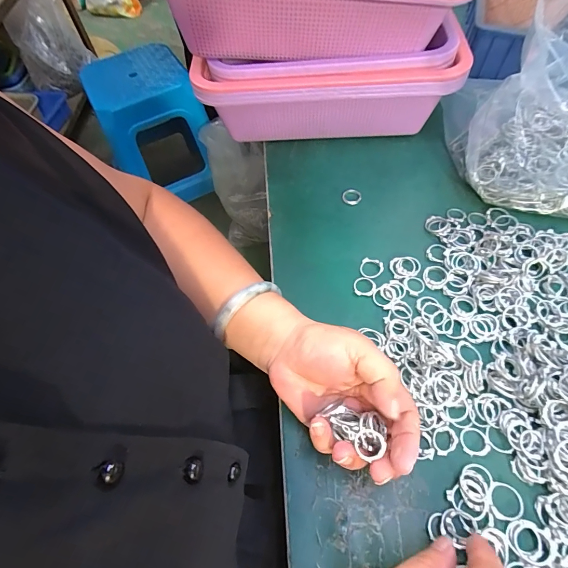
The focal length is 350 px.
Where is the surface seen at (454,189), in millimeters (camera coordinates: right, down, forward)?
(196, -109, 406)

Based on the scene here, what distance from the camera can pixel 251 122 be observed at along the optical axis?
411mm

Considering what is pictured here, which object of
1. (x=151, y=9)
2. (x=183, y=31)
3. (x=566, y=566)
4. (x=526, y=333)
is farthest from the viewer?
(x=151, y=9)

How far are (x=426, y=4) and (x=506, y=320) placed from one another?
0.290 m

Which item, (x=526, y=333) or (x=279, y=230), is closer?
(x=526, y=333)

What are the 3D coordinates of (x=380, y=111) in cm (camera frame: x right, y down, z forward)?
(10.9, -19.4, 39.6)

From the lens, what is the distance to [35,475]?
0.128m

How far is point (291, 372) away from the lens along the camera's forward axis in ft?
0.819

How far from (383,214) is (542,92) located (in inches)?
8.76

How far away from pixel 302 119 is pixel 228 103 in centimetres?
8.6

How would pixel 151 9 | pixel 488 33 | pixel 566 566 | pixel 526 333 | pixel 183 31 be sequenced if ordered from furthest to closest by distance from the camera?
pixel 151 9
pixel 488 33
pixel 183 31
pixel 526 333
pixel 566 566

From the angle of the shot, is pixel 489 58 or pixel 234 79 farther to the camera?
pixel 489 58

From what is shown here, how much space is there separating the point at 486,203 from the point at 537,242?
66mm

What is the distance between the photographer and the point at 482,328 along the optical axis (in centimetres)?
31.0

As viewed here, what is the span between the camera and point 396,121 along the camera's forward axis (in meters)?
0.418

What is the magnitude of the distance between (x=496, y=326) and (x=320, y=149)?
0.290 metres

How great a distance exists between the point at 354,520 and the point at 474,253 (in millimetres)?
260

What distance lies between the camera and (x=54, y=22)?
129.1 centimetres

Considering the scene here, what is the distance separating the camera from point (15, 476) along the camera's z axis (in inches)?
4.84

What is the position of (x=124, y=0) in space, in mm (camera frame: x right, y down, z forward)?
(-932, -1662, 2058)

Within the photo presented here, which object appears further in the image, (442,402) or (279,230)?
(279,230)

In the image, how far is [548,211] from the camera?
14.49 inches

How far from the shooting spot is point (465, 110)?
0.425 m
